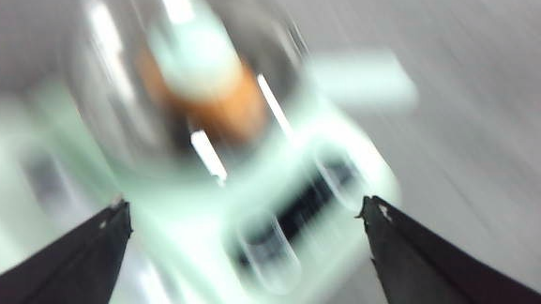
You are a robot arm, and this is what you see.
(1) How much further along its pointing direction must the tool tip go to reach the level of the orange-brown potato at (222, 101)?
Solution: About 16 cm.
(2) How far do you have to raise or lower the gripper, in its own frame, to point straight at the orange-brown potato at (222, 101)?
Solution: 2 cm down.
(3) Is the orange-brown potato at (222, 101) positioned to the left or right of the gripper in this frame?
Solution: Left.
